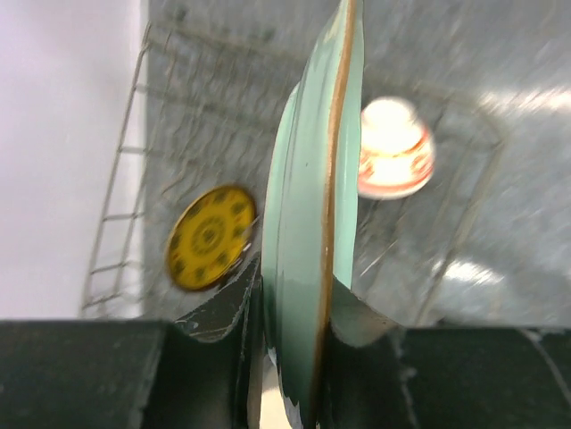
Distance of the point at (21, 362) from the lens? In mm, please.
Approx. 32 millimeters
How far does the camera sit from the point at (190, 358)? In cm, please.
Approx. 4.1 centimeters
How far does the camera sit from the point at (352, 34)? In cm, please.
Approx. 10.3 centimeters
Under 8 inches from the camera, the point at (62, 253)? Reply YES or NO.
NO
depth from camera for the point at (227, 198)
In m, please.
Approx. 0.442 meters
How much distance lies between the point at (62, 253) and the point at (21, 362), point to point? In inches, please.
Approx. 21.5 inches
